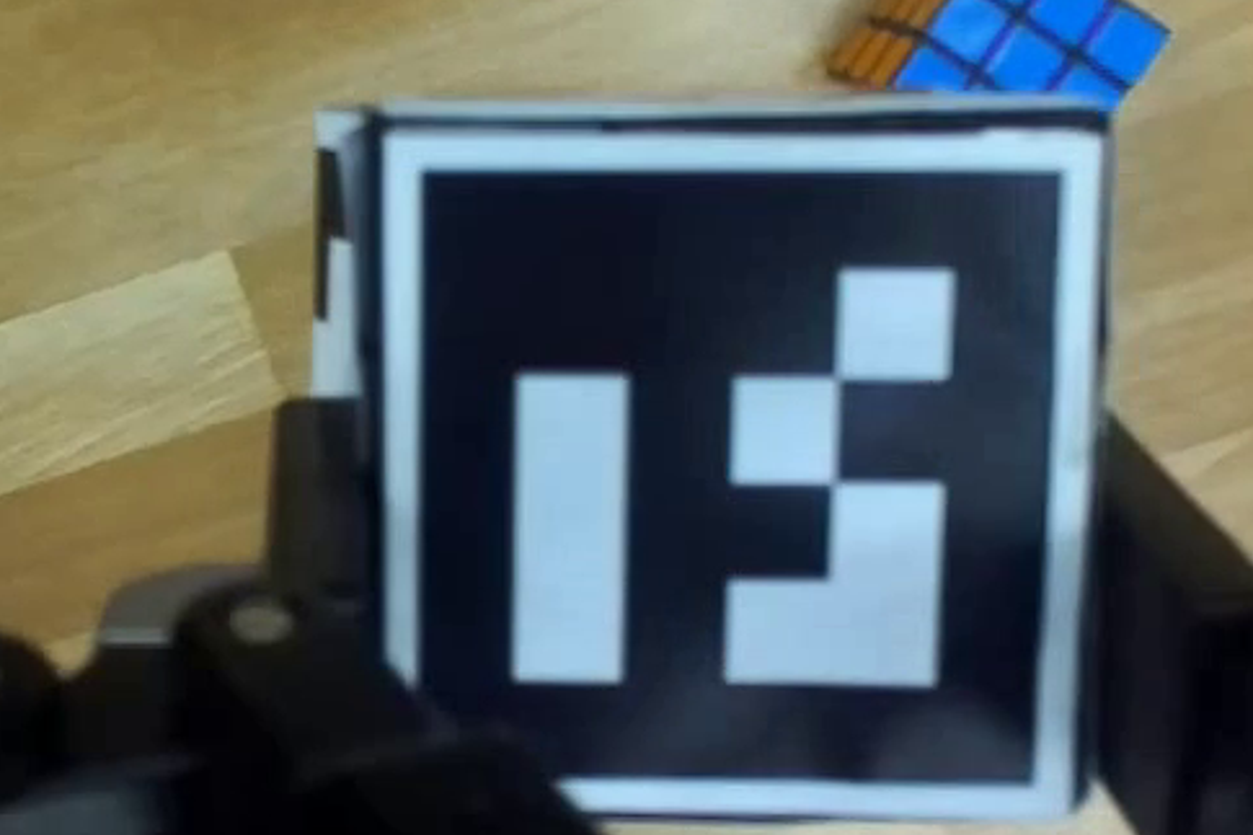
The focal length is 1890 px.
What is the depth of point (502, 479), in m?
0.148
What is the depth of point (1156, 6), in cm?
29.7
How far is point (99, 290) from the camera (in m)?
0.308
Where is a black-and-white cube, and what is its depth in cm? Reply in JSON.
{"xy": [727, 319], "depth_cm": 14.6}
